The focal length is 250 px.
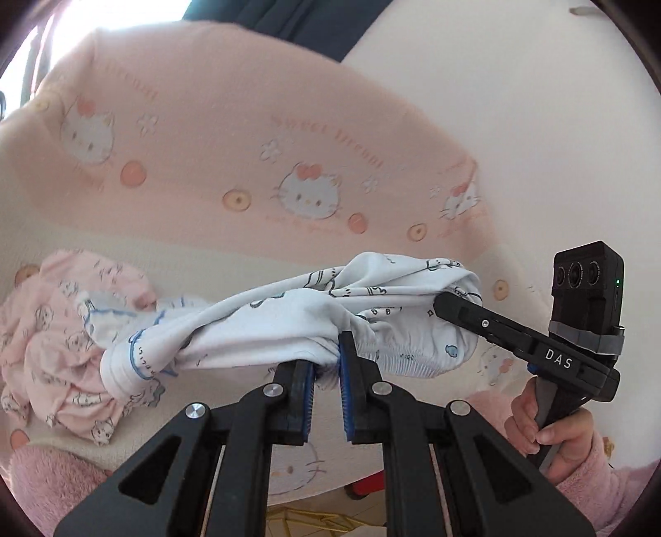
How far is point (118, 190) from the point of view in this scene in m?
0.410

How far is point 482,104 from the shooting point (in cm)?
66.8

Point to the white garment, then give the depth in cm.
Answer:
(289,314), 12.4 cm

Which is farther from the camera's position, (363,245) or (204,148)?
(363,245)

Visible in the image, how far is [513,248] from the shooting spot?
2.177ft

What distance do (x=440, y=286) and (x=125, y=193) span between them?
0.620 metres

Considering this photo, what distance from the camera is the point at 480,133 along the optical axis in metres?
0.757

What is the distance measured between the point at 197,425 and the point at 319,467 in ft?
0.993

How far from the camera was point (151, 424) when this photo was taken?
208mm

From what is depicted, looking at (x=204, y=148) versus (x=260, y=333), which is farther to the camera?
(x=204, y=148)

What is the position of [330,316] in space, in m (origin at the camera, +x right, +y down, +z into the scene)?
(0.002, 0.022, 0.128)

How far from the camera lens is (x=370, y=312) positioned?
0.150 m

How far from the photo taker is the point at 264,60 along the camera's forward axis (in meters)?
0.415

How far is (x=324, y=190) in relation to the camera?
26.79 inches

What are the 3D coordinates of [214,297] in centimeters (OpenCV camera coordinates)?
(-18.4, 3.8, 38.9)

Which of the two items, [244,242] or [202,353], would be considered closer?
[202,353]

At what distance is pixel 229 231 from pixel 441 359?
1.572 ft

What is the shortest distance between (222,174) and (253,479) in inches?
24.95
